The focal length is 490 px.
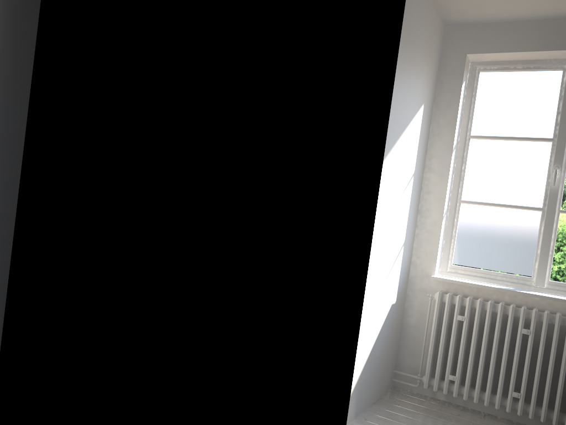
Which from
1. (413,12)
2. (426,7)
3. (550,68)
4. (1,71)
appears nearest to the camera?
(1,71)

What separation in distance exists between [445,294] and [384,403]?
846 millimetres

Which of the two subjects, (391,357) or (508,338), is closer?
(508,338)

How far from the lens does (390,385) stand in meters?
3.45

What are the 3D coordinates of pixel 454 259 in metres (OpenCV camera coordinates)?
(1.24, 0.20, 3.53)

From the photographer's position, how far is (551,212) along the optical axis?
322cm

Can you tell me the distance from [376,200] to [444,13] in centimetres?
191

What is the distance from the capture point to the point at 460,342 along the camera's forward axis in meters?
3.31

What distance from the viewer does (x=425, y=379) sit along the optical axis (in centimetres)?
327

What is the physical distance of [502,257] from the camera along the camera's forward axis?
338 cm

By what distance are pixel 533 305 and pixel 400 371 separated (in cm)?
100

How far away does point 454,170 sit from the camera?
139 inches

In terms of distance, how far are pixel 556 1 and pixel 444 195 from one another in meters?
1.31

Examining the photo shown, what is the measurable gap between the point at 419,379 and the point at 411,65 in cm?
205

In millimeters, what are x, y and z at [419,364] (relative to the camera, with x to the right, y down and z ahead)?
(960, 930, 3437)

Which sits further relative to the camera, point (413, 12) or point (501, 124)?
point (501, 124)

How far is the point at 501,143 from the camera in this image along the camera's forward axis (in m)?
3.41

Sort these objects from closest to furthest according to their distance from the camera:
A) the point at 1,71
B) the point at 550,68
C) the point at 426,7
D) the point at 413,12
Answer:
the point at 1,71, the point at 413,12, the point at 426,7, the point at 550,68

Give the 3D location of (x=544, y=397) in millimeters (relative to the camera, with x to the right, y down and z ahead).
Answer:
(1565, 993, 2935)

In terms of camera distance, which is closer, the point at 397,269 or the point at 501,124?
the point at 397,269

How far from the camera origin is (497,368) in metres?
3.20

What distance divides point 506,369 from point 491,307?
0.41 m

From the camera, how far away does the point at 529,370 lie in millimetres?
3108
